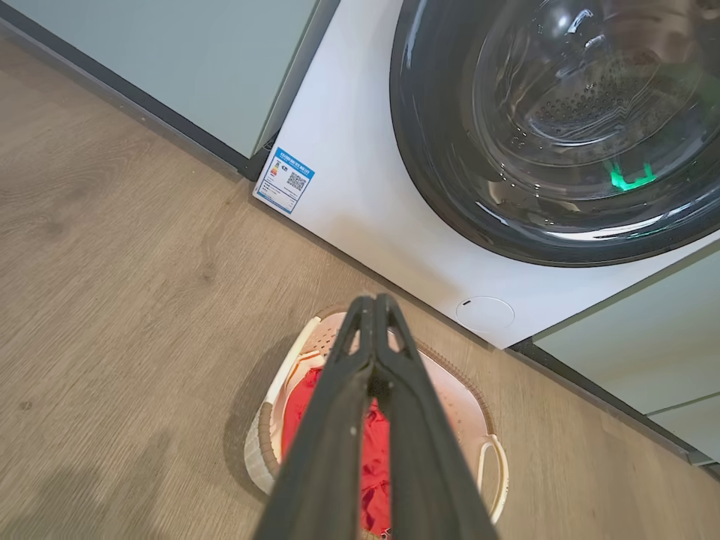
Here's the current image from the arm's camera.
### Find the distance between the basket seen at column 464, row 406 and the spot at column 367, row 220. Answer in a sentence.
The spot at column 367, row 220 lies at a distance from the basket seen at column 464, row 406 of about 32.7 centimetres.

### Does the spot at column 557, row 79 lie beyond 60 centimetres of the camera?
no

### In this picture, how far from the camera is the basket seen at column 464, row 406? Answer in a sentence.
The distance between the lens and the basket seen at column 464, row 406 is 51.9 centimetres.

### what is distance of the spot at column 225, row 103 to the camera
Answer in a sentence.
The depth of the spot at column 225, row 103 is 55.6 centimetres.

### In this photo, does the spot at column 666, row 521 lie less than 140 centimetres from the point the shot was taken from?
yes

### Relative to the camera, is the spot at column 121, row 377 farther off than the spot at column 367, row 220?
no

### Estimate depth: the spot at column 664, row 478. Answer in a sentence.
The camera sees the spot at column 664, row 478 at a depth of 91.0 centimetres.

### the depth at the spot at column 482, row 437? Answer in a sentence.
The spot at column 482, row 437 has a depth from the camera of 48.9 centimetres.

